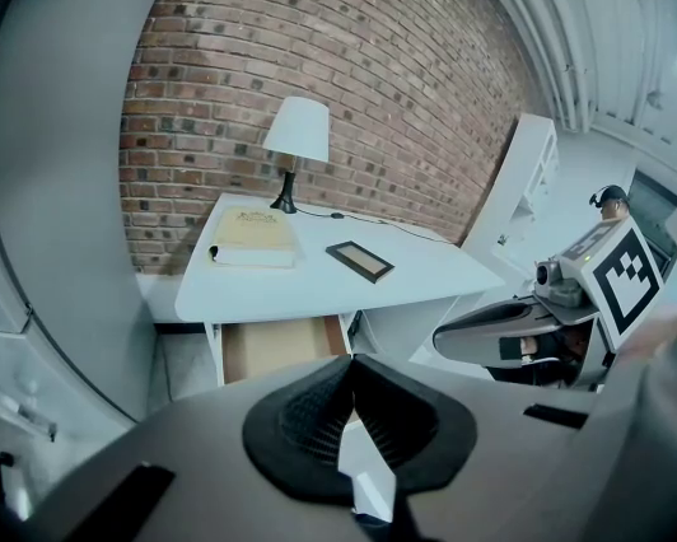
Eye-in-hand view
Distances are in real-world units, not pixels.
- the spot at pixel (x=443, y=120) to the spot at pixel (x=460, y=160) straight line: 332 mm
- the spot at pixel (x=372, y=313) to the spot at pixel (x=365, y=347) straight line: 223 mm
- the spot at pixel (x=349, y=280) to the spot at pixel (x=216, y=209) straight line: 450 mm
- deeper of the spot at pixel (x=349, y=280) and the spot at pixel (x=365, y=347): the spot at pixel (x=365, y=347)
- the spot at pixel (x=443, y=120) distance to camera: 805 mm
- the spot at pixel (x=216, y=209) or the spot at pixel (x=372, y=313) nearer camera: the spot at pixel (x=216, y=209)
- sensor-to-spot at pixel (x=460, y=160) distance: 1025 mm
- the spot at pixel (x=401, y=312) z distance from camera: 994 mm
